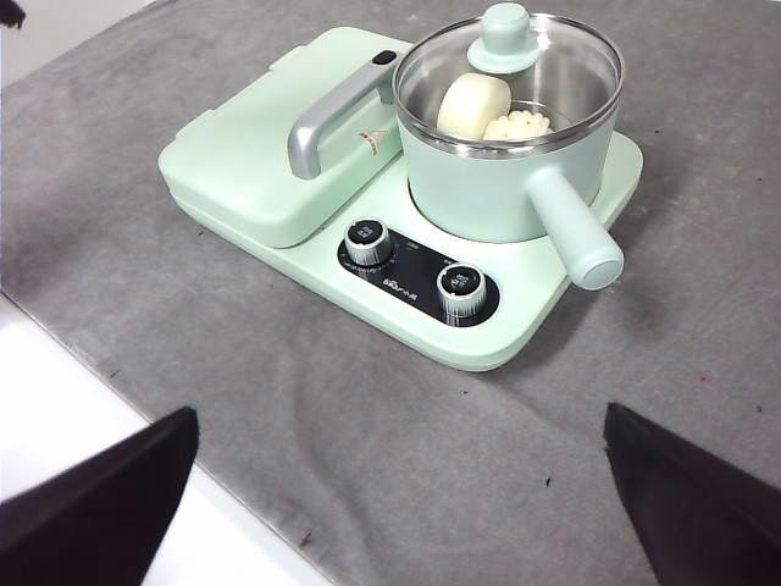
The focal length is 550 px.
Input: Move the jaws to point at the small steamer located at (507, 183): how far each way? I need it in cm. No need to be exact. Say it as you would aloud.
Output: right by seven centimetres, up by one centimetre
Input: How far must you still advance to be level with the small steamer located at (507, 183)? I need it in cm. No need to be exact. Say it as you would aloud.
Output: twenty-six centimetres
